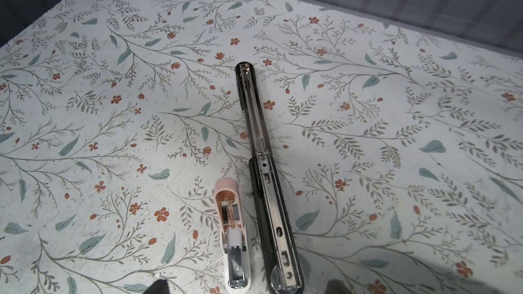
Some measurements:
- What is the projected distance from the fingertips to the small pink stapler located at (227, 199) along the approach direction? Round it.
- Roughly 9 centimeters ahead of the tips.
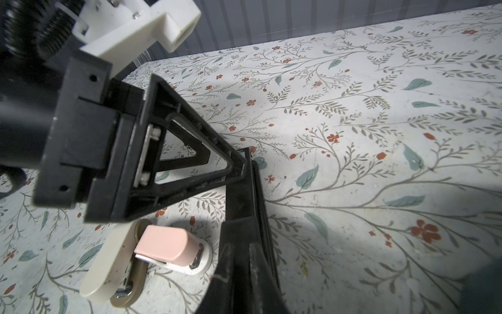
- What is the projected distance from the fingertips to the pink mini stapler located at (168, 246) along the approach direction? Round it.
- Roughly 3 centimeters ahead of the tips.
